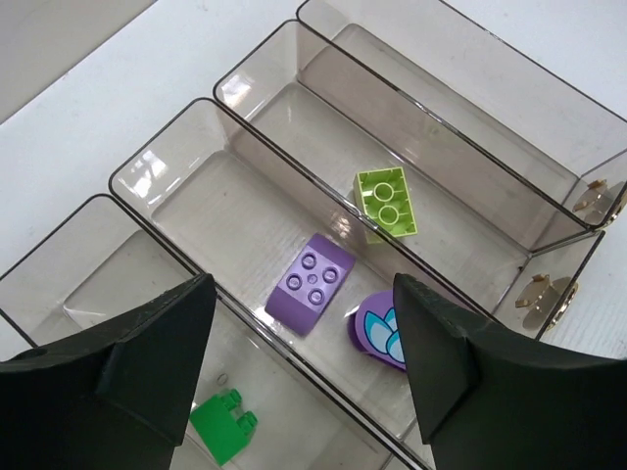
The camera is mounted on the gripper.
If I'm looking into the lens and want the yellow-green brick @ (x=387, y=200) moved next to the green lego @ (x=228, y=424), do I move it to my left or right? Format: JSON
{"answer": "right"}
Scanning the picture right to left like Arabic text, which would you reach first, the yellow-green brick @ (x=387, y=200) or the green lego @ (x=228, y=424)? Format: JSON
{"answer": "the yellow-green brick"}
